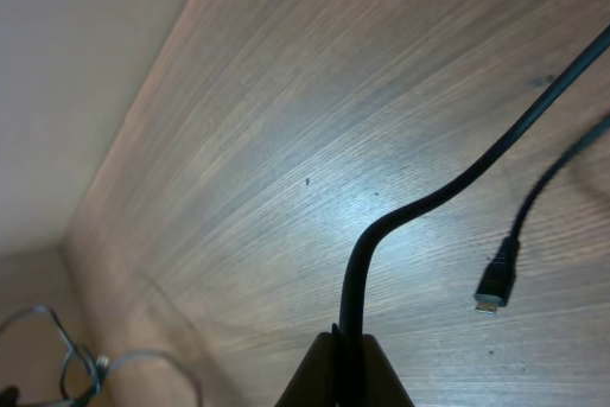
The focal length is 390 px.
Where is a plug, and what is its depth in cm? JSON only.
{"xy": [499, 278], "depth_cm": 25.6}
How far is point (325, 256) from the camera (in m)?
0.363
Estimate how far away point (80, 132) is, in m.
0.578
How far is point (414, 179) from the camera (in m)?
0.286
